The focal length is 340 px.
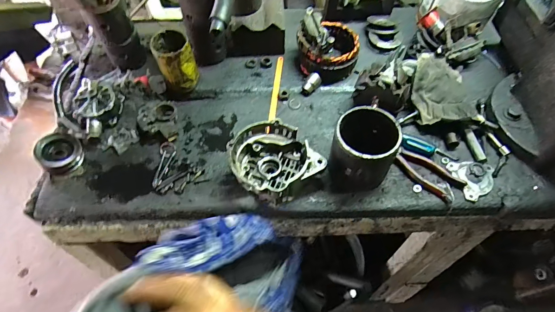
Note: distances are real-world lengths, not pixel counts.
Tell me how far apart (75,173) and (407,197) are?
62.8 cm

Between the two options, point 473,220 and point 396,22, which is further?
point 396,22

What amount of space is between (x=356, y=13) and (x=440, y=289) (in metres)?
1.022

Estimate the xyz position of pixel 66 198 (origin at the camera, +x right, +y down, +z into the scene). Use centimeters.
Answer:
(-38.8, 7.9, 62.3)

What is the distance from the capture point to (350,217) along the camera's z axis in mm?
627

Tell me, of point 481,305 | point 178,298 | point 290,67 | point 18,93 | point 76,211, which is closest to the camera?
point 178,298

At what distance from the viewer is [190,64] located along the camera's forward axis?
2.358 ft

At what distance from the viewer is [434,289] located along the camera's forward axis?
1.255m

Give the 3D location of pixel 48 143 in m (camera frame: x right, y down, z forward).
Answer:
(-0.429, -0.023, 0.638)

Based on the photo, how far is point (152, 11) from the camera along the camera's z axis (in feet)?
2.808

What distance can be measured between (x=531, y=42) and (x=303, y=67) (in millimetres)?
456

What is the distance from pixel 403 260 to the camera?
0.859 metres

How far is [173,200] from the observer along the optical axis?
0.625 meters

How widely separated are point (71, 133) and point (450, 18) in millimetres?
838

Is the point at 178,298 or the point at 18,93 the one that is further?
the point at 18,93

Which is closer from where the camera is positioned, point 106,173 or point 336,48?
point 106,173

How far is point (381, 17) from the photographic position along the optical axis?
0.841 metres

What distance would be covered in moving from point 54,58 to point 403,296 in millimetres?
2319

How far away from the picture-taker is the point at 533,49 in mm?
663

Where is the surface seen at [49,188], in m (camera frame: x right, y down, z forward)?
(-0.422, 0.060, 0.628)

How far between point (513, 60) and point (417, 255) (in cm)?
47.9

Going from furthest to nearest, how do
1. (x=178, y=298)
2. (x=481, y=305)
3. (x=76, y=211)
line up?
(x=481, y=305) > (x=76, y=211) > (x=178, y=298)

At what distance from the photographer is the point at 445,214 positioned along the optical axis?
61.7 cm
